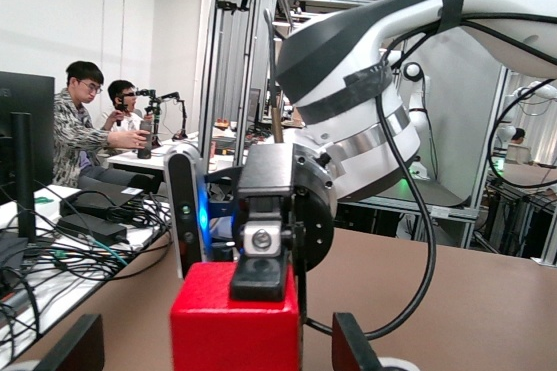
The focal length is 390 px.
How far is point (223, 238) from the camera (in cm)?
33.1
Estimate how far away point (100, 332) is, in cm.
14.8
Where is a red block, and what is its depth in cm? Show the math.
Pixel: (236, 355)
Endpoints: (172, 336), (298, 336)
Size in the image = 298 - 172 = 126 px
Real size: about 5.3 cm
Distance = focal length * real size / size in the image = 390 * 5.3 / 126 = 16.4 cm
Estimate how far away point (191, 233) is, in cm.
32.6
